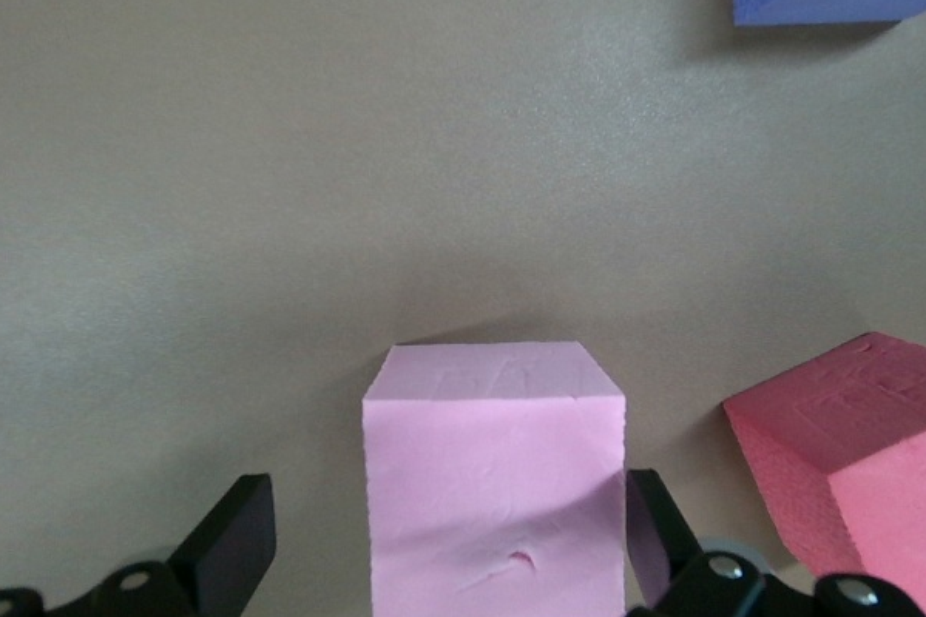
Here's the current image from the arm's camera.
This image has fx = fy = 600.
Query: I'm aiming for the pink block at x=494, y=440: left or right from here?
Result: right
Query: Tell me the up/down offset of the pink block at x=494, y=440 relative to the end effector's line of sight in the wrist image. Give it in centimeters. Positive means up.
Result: 2.0
